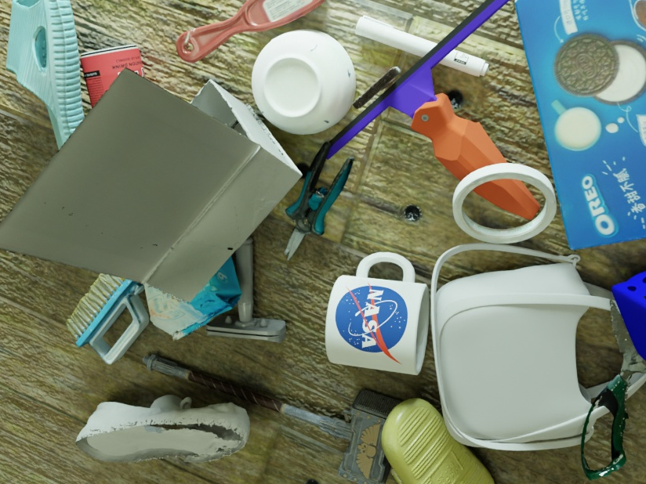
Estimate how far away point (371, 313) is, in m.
0.699
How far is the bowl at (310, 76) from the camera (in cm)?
71.4
